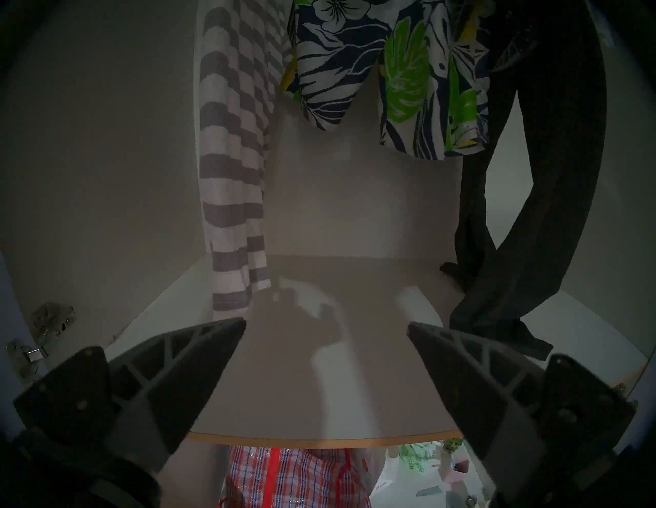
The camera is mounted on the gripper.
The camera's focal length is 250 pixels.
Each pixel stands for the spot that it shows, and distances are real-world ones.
Pixel <272, 399> and pixel <351, 312> sit about 22 centimetres from each other.
Pixel <458, 244> lies at a distance from pixel <161, 211> of about 66 centimetres.
From where the picture was taken, pixel <161, 211> is about 48 centimetres away.
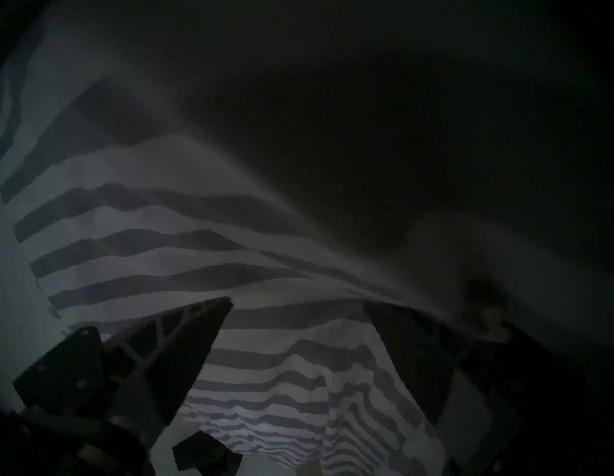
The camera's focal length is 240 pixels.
From where the picture was taken, pixel <164, 324> is about 8 centimetres away.
